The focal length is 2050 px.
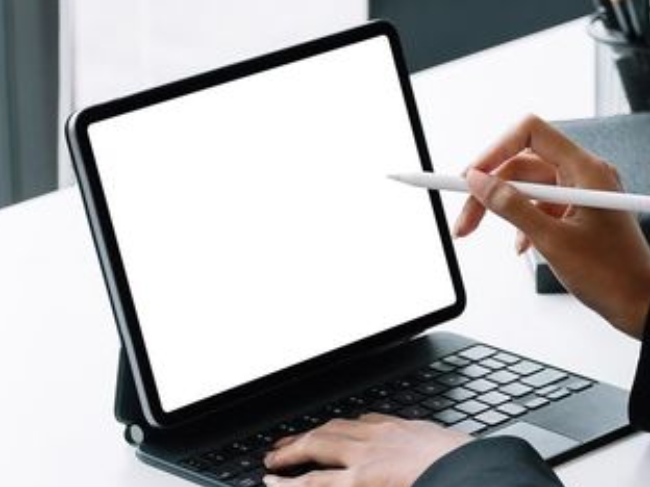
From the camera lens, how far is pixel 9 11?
9.58 ft

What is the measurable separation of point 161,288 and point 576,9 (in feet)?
5.09

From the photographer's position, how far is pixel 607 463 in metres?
1.28

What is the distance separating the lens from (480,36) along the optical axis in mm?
2691

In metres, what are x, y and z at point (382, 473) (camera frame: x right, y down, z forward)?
(0.03, 0.13, 1.18)

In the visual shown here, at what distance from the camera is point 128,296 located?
4.16ft

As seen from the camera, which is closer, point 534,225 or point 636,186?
point 534,225

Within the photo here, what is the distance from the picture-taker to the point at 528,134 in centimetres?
138

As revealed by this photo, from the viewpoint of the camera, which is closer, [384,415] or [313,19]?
[384,415]

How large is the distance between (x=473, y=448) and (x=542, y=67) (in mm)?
1057

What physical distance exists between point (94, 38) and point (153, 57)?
0.49 feet

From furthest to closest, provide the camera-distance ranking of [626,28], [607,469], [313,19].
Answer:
[313,19] → [626,28] → [607,469]

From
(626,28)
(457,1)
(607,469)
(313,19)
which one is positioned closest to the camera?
(607,469)

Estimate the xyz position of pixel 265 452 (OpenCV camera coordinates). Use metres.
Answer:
(-0.04, 0.13, 1.28)

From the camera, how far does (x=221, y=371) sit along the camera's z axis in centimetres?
130

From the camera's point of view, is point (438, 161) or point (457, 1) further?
point (457, 1)

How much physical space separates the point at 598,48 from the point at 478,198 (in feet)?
1.83

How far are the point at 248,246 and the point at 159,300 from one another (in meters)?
0.07

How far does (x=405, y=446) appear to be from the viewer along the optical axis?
3.97ft

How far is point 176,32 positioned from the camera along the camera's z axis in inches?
140

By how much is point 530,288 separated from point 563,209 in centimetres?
19

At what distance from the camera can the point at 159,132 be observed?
4.24ft

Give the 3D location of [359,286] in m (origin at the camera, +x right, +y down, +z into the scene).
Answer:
(0.02, 0.03, 1.38)
